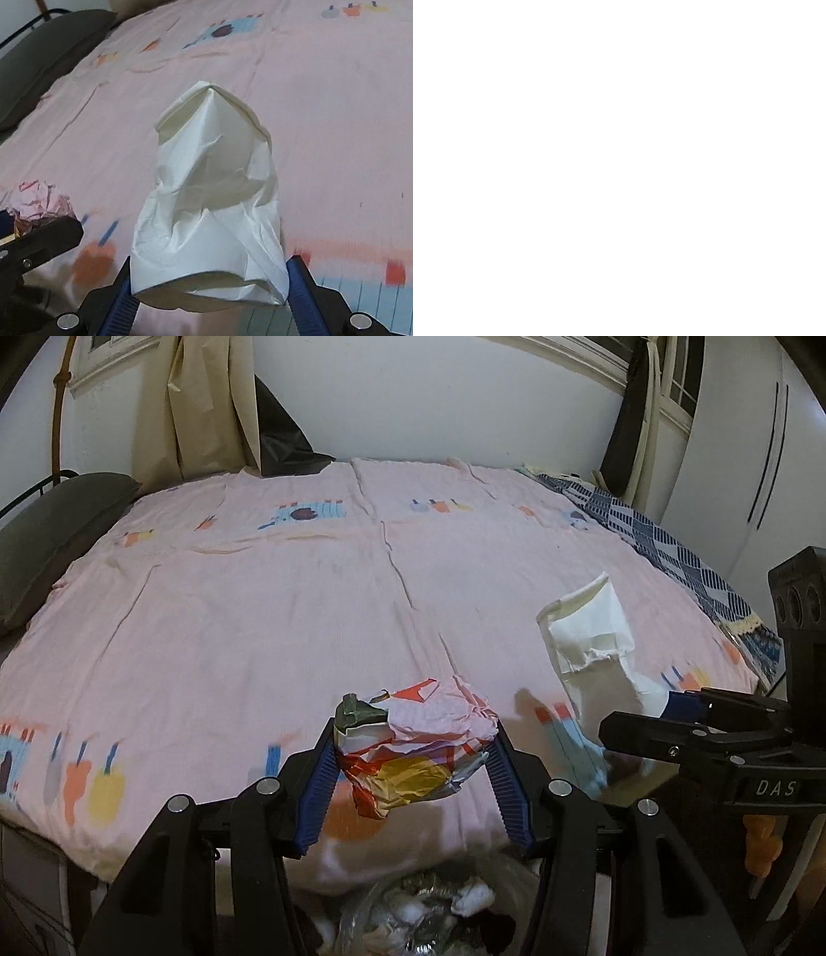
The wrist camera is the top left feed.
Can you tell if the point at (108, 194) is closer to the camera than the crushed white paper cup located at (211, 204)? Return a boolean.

False

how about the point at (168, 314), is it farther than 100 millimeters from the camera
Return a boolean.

True

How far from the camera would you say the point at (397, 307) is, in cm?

Roughly 13.0 centimeters

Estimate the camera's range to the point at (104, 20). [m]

Roughly 0.865 meters

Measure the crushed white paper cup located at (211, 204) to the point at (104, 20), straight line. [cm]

Roughly 96.1 centimeters

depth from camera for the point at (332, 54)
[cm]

Roughly 32.4 centimeters

